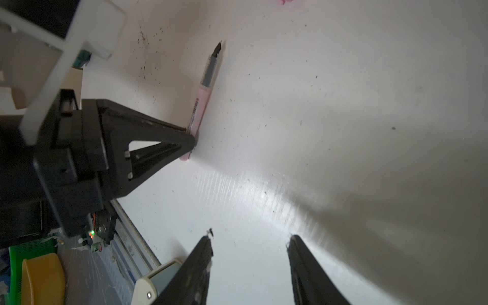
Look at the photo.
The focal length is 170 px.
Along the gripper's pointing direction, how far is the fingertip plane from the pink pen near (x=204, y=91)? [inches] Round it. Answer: 5 in
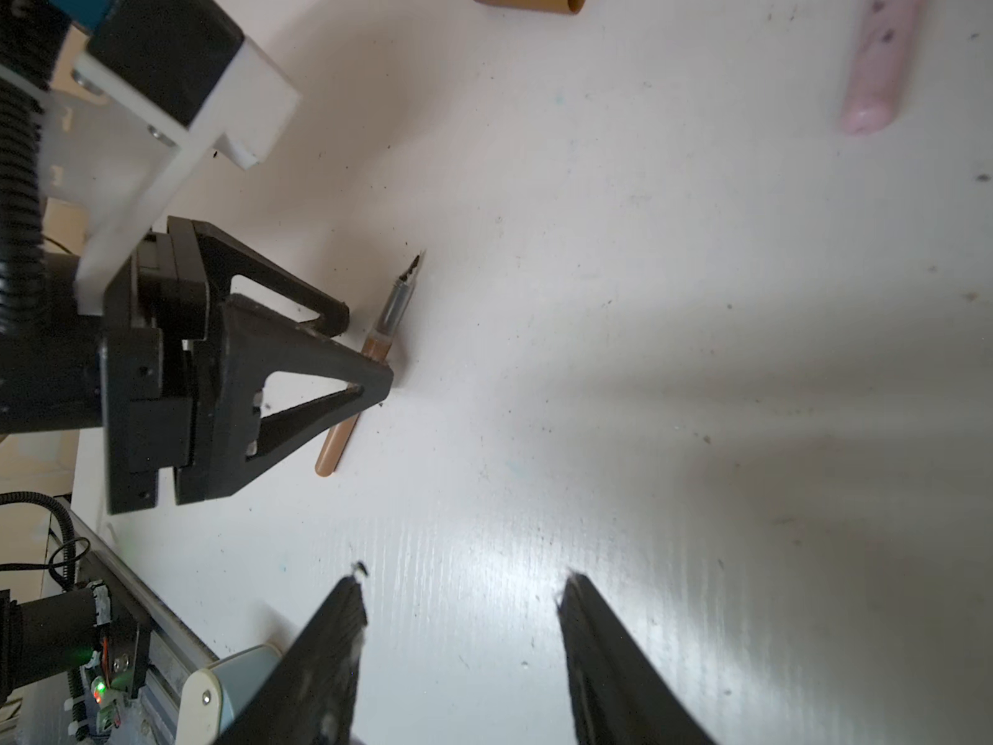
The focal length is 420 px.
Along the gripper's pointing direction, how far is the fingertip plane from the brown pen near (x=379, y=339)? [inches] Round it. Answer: 5 in
